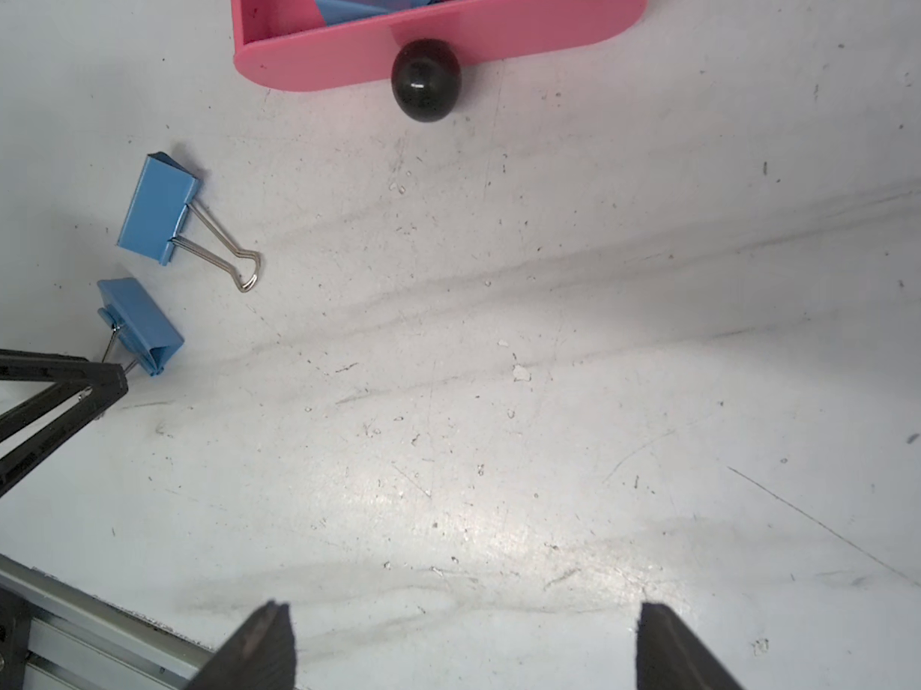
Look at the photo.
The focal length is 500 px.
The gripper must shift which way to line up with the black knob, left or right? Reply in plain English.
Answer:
Hmm, left.
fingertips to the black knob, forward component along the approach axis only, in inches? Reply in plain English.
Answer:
About 6.7 inches, forward only.
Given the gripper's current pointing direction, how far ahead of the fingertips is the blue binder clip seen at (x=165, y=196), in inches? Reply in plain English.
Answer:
Still 8.1 inches.
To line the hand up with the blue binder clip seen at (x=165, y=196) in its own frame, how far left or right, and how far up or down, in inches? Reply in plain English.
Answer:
Go 6.3 inches left and 1.4 inches up.
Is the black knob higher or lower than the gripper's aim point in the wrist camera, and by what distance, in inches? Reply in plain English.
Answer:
It's 3.6 inches up.
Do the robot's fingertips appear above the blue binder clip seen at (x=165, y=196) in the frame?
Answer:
No.
